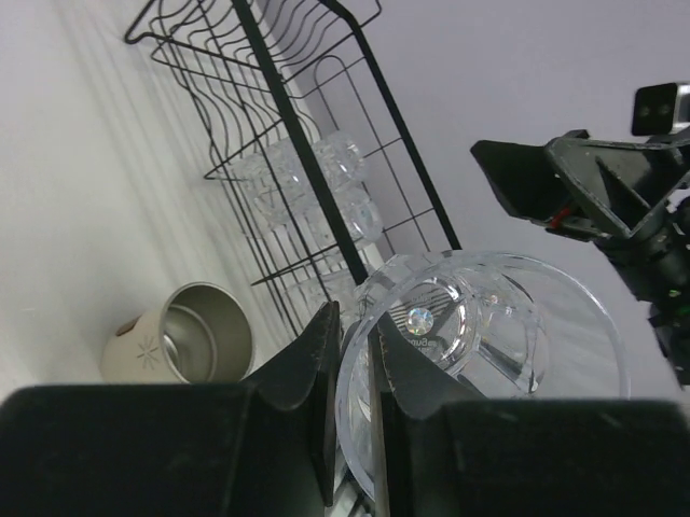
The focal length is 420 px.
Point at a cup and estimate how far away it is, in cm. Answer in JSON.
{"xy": [195, 339], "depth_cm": 32.8}
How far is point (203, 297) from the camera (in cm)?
30.9
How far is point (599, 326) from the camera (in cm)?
12.9
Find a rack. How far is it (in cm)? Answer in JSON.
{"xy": [272, 70], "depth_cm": 34.4}
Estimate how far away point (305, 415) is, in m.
0.063
